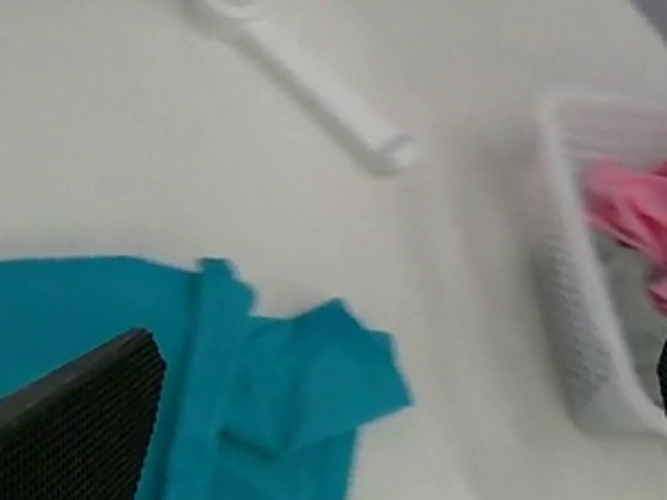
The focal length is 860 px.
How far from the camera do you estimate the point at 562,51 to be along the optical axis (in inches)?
31.00

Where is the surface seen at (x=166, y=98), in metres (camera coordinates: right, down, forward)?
(-0.115, -0.106, 0.608)

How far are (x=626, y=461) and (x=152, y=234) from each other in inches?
13.80

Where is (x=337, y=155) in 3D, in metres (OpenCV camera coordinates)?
(0.004, -0.069, 0.633)

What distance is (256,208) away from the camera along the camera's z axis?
1.920ft

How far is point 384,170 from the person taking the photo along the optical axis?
2.071 feet

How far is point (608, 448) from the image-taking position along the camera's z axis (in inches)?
22.67

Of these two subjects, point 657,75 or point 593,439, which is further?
point 657,75

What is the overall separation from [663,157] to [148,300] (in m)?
0.408

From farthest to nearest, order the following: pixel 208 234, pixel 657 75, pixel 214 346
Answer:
1. pixel 657 75
2. pixel 208 234
3. pixel 214 346

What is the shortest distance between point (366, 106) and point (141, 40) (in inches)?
6.59

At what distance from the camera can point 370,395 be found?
526 millimetres

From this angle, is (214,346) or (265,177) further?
(265,177)

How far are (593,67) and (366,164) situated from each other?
11.55 inches

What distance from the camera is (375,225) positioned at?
1.999ft

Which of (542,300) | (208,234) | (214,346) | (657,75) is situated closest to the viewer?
(214,346)

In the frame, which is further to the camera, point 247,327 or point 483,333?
point 483,333

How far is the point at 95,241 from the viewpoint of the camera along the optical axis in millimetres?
536

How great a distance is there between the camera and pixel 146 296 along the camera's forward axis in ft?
1.608

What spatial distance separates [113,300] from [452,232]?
25.4cm

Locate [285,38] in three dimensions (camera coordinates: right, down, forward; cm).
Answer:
(-3.5, -15.8, 64.6)

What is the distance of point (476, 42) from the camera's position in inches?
29.61

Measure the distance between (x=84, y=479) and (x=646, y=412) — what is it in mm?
417
